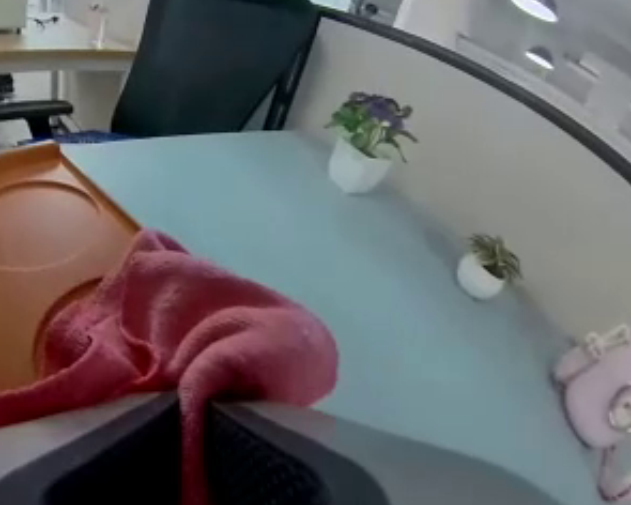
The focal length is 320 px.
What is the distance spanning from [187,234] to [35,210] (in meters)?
0.159

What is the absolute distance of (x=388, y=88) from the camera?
56.0 cm

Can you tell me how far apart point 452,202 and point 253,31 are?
482 millimetres

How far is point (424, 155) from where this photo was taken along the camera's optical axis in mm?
565

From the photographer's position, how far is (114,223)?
0.528 ft

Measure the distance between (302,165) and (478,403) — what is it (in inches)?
15.68

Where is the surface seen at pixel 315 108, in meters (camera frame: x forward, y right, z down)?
(0.650, 0.011, -0.298)

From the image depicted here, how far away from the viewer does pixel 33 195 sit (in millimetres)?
144

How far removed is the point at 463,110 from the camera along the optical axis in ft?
1.666

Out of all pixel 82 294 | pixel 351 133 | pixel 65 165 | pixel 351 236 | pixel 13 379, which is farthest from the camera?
pixel 351 133

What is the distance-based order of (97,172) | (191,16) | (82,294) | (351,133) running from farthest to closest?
(191,16)
(351,133)
(97,172)
(82,294)

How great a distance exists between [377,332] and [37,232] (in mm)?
287

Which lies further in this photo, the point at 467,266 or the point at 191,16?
the point at 191,16

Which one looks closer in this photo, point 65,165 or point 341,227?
point 65,165

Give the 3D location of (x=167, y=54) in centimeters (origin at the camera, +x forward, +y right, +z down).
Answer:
(65.1, -33.3, -49.6)

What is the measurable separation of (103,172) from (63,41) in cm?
86.9

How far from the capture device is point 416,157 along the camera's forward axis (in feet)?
1.884

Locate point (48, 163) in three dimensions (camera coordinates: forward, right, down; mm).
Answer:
(166, -182, -64)

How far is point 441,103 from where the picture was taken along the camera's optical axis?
52.1 centimetres

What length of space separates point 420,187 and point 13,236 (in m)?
0.589

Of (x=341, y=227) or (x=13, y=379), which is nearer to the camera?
(x=13, y=379)

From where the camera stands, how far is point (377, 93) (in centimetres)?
57.4

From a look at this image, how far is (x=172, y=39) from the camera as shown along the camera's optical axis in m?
0.637
